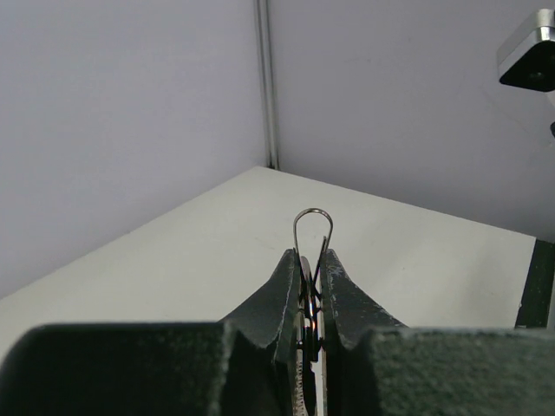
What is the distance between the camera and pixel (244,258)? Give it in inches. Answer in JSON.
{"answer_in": 27.0}
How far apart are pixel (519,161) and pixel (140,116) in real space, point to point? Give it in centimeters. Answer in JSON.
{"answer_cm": 72.5}
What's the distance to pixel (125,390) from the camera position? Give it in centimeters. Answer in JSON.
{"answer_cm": 3.1}
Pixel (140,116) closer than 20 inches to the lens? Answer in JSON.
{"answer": false}
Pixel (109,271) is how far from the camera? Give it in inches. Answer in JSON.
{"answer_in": 26.8}
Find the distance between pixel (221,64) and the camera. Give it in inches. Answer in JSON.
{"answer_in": 33.0}
